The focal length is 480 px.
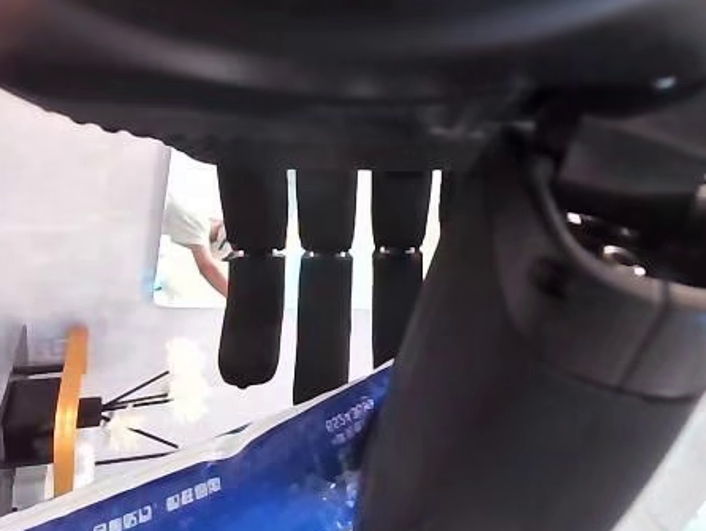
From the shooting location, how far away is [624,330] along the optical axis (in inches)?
1.88

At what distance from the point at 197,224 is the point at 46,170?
4.65 inches

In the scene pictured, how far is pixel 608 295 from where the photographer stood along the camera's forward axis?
47 millimetres

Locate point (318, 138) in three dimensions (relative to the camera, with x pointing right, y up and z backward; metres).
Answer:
(-0.004, 0.017, -0.064)

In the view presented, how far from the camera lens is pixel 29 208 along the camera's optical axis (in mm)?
409

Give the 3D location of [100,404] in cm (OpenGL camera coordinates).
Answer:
(-21.5, -11.9, -43.3)

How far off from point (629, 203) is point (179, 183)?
1.388ft

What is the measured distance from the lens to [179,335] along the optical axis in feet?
1.68

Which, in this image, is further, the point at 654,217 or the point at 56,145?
the point at 56,145

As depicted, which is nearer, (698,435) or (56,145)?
(56,145)

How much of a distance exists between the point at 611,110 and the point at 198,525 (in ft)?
0.38

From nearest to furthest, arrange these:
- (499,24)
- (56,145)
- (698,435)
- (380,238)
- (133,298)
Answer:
(499,24)
(380,238)
(56,145)
(133,298)
(698,435)

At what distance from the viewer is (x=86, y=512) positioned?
0.381ft

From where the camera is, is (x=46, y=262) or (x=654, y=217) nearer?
(x=654, y=217)

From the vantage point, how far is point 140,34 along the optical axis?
1.95 inches

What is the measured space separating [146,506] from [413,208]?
9.9 cm

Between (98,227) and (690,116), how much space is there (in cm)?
46.4

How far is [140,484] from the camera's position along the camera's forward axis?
11.8cm

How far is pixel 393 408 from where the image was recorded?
7.9 centimetres

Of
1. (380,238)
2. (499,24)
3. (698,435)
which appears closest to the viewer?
(499,24)

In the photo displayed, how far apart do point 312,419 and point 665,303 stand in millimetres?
92

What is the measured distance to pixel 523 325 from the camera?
0.174 ft

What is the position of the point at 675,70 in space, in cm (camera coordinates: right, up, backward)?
(3.3, 2.0, -4.7)
